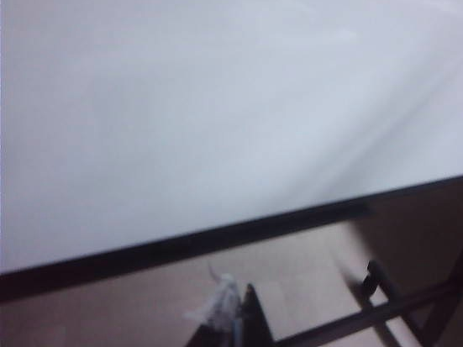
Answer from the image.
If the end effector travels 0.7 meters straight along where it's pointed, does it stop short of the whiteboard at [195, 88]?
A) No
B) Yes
A) No

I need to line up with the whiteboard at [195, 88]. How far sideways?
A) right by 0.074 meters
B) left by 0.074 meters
B) left by 0.074 meters

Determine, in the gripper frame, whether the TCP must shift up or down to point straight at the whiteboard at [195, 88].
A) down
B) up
A) down

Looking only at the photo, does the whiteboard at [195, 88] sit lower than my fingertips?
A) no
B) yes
A) no

